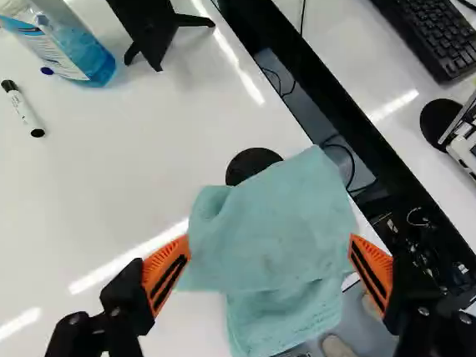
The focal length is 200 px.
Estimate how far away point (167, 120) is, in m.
0.30
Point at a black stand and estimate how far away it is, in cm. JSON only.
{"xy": [150, 21], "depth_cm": 22.3}
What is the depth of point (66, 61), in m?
0.25
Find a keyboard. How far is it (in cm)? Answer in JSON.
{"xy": [433, 29], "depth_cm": 29.7}
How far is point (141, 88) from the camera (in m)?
0.30
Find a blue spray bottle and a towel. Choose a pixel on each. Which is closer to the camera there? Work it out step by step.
Blue spray bottle: at (88, 58), depth: about 26.4 cm
Towel: at (279, 230), depth: about 23.5 cm
Compare the depths: 23.5 < 26.4
Answer: towel
